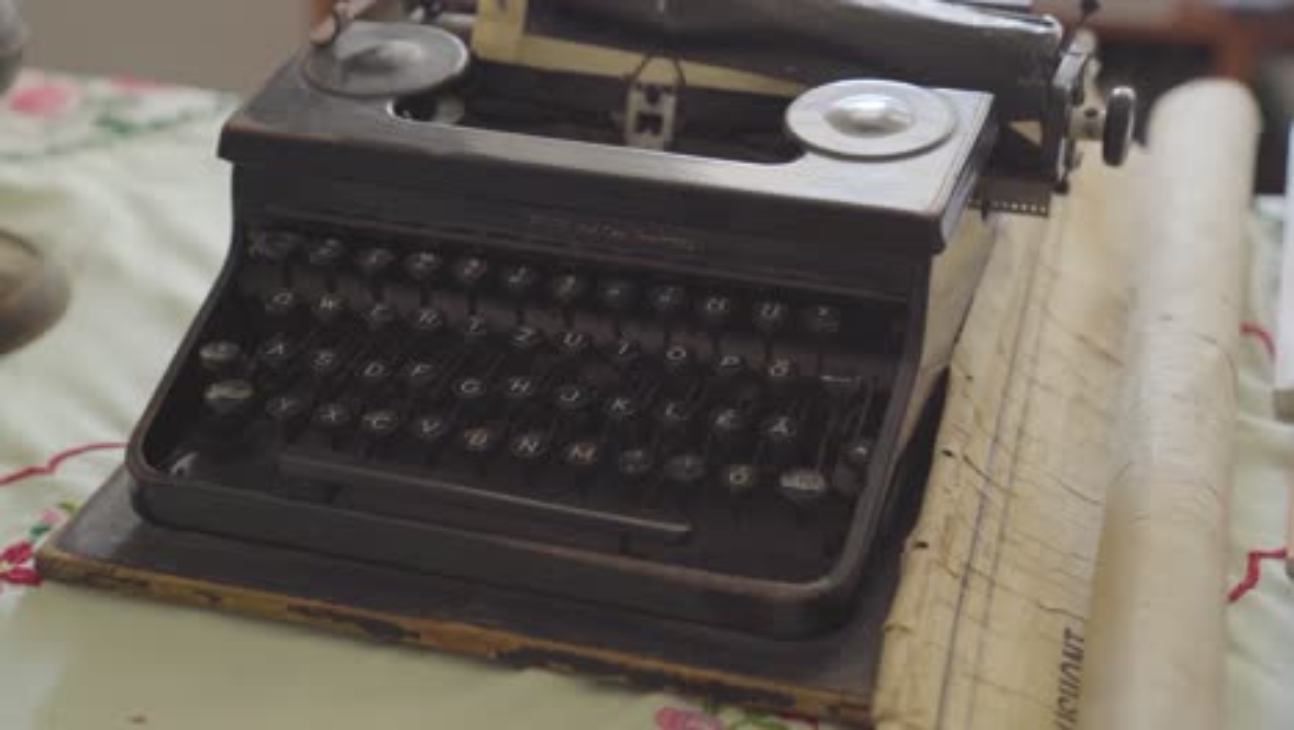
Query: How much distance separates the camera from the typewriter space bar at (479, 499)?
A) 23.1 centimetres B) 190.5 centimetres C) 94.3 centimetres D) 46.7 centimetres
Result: C
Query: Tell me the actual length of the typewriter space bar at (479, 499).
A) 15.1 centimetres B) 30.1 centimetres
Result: A
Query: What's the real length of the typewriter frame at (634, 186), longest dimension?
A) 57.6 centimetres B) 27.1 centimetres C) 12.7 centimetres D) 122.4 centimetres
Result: B
